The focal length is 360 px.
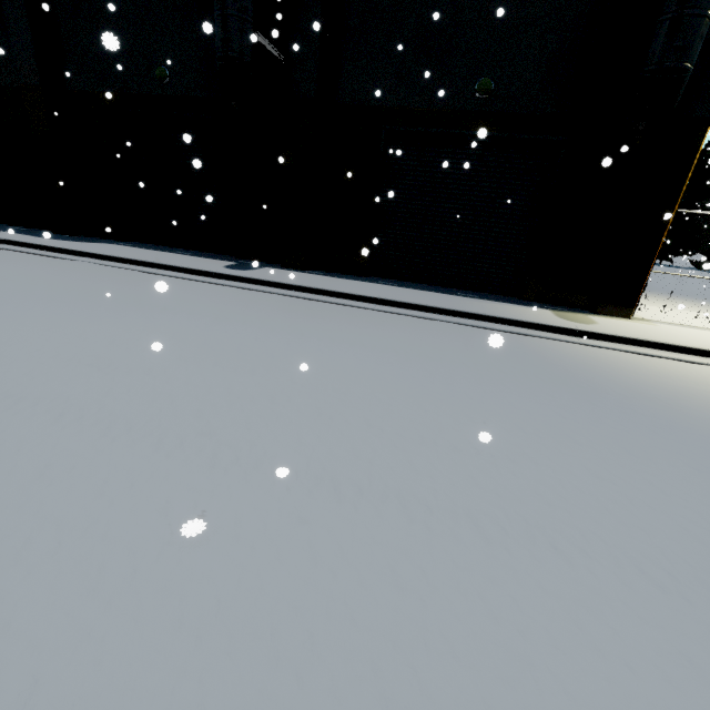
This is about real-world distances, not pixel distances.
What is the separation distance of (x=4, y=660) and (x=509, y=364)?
698 centimetres

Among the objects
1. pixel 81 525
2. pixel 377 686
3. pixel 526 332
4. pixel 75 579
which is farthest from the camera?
pixel 526 332

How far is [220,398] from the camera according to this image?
4574 mm

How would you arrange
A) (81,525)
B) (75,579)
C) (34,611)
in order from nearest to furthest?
(34,611)
(75,579)
(81,525)

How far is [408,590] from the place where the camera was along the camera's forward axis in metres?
2.49

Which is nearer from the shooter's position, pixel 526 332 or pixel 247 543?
pixel 247 543

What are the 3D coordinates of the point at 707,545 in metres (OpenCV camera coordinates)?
(3.14, 1.69, 3.16)

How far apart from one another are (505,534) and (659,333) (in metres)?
9.13

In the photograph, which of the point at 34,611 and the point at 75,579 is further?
the point at 75,579

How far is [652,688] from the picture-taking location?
2.10m

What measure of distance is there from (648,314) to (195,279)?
13957 millimetres

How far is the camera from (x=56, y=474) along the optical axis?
316cm

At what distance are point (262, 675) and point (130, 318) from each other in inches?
267

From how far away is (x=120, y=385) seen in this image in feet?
15.2

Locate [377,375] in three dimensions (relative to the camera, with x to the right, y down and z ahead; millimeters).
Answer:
(365, 329, 5699)

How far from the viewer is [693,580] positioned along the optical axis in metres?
2.81

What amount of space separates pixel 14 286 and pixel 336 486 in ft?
30.9

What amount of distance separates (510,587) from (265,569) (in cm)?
179

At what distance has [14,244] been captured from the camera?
39.5 ft

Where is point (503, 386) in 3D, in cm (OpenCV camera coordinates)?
(242, 52, 580)

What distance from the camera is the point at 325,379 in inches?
211

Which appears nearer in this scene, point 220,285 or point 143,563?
point 143,563

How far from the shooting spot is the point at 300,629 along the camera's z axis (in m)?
2.20
